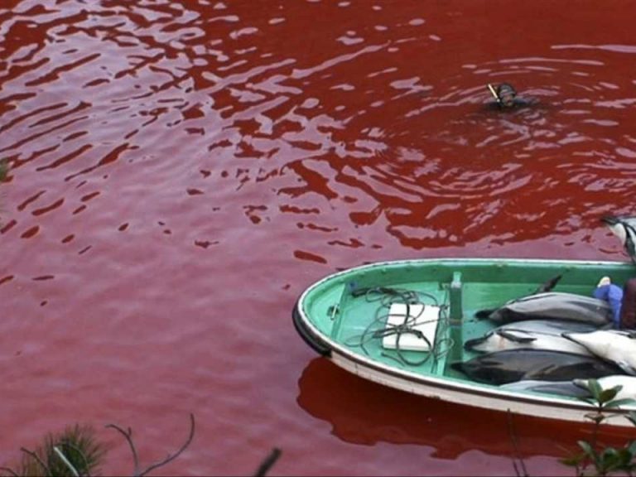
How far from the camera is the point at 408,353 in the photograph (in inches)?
394

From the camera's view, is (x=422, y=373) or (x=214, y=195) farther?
(x=214, y=195)

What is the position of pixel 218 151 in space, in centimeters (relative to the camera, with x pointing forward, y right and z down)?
(1442, -138, -120)

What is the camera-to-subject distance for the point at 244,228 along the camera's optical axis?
1286cm

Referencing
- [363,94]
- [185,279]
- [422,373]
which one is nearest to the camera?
[422,373]

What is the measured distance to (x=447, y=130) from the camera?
1454 centimetres

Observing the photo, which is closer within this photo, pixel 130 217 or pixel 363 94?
pixel 130 217

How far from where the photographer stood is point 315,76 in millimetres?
16064

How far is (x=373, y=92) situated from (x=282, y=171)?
2.48m

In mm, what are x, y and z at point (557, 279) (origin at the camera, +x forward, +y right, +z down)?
(10532, 2439, 417)

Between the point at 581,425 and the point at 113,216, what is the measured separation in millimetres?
6496

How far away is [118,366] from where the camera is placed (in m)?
10.8

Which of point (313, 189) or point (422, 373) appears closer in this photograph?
point (422, 373)

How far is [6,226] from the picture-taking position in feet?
42.6

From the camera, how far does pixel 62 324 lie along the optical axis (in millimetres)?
11427

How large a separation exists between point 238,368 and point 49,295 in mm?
2598

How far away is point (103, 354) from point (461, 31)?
29.2 ft

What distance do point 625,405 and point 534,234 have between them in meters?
4.11

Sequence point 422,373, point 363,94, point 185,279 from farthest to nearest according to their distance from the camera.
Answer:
point 363,94 → point 185,279 → point 422,373

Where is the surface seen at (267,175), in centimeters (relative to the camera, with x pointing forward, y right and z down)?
(1384, -67, -83)

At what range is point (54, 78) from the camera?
53.6ft

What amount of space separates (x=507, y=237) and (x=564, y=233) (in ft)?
2.27

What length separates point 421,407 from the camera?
32.9 ft
